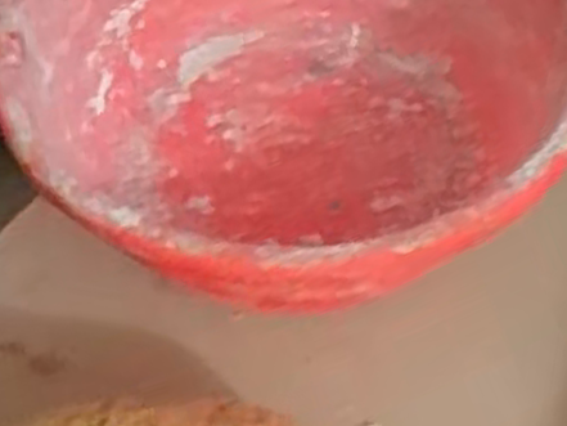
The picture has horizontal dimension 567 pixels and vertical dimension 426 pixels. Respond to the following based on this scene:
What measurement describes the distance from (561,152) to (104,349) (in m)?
0.312

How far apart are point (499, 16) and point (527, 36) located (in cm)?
3.3

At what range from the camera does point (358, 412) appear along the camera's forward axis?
0.660 metres

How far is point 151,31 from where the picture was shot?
2.629 ft

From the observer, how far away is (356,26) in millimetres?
817

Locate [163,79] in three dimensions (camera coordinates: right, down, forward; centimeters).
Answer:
(-9.5, -10.6, 80.2)

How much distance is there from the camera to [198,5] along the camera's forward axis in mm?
808

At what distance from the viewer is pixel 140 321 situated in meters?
0.668

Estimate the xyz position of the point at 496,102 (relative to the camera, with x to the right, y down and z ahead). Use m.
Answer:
(0.157, -0.081, 0.744)

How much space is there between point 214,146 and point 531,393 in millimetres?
286

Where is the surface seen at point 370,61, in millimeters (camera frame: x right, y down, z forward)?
(70, -122, 815)

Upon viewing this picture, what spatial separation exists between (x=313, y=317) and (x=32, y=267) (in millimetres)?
194

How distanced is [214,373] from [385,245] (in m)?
0.175

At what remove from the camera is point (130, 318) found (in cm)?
67.0

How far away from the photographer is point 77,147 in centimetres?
71.8

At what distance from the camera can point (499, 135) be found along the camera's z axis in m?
0.725

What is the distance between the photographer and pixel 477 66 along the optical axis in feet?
2.496
